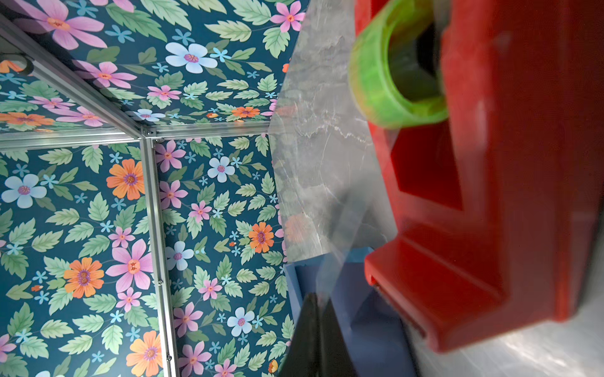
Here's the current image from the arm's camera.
Q1. Need the farther of the spot at pixel [321, 160] and the spot at pixel [149, 236] from the camera.
A1. spot at pixel [149, 236]

Q2. Find the distance between the spot at pixel [321, 160] and the spot at pixel [357, 57]. Report lengths in centimeters. Just the number.
A2. 24.6

Q3. Measure the spot at pixel [521, 207] to the spot at pixel [149, 236], straight line. Report lengths in centimeters. Just the number.
A3. 86.6

Q4. Along the viewing direction, how far away is the spot at pixel [521, 207]? Report lengths in centimeters. Just the number.
A4. 6.1

Q5. how far away is the spot at pixel [217, 155] from the camera in this shot
Report lengths in centimeters. Just the number.
A5. 76.5

Q6. Does the spot at pixel [357, 57] lie farther from the camera than the spot at pixel [141, 246]? (Y/N)
A6. N

Q7. Tell me the distance from the camera to the spot at pixel [97, 125]. Report lengths in centimeters. Just the number.
A7. 60.4

Q8. How distant is the spot at pixel [97, 125] from the spot at pixel [217, 155]? Report lengths in centimeters. Just the number.
A8. 32.0

